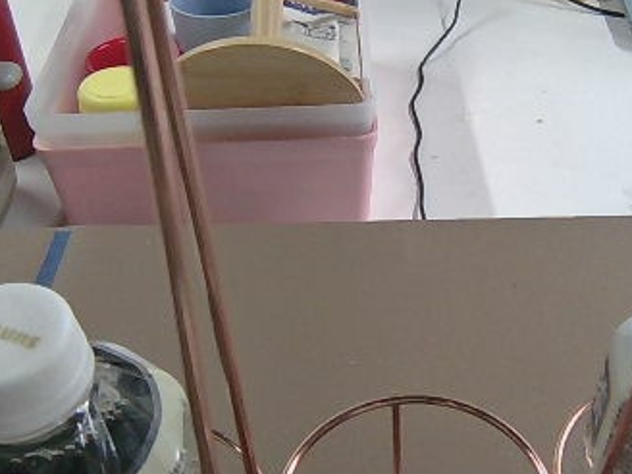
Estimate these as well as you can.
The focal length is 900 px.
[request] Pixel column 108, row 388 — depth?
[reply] roughly 21.8 cm
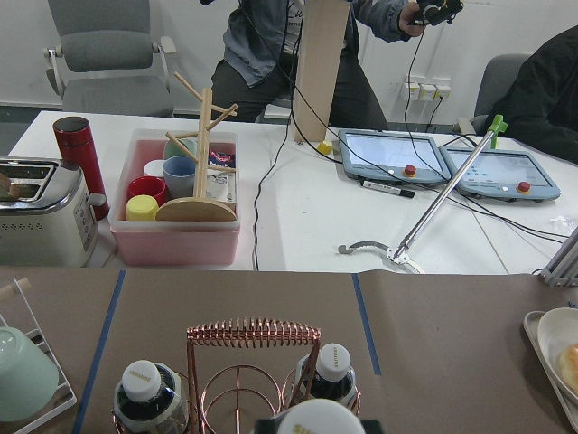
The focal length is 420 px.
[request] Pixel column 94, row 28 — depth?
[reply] roughly 200.6 cm
